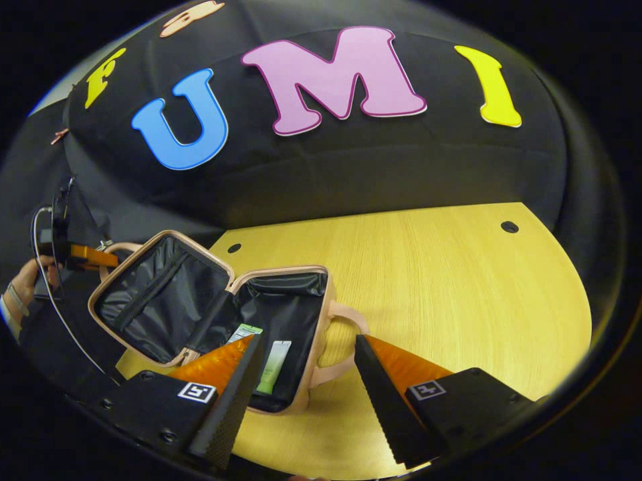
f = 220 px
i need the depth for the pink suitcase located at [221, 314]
37.2 cm

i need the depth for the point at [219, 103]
38.7 cm

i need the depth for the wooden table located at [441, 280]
38.5 cm

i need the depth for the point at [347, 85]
34.8 cm

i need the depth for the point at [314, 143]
47.3 cm

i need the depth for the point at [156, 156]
47.5 cm

